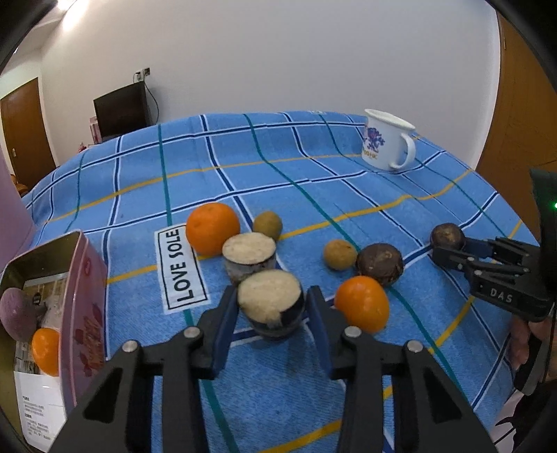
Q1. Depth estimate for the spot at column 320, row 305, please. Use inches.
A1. 3.9 in

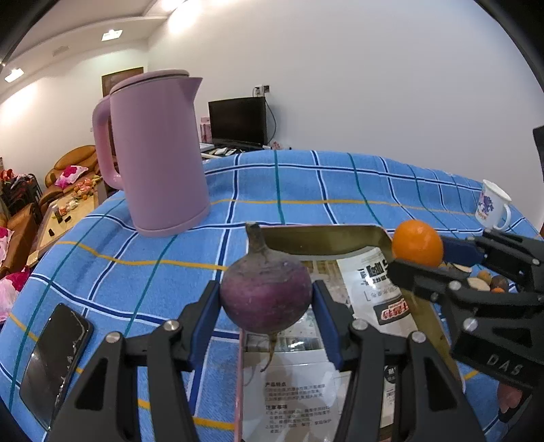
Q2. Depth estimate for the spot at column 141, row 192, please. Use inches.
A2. 9.6 in

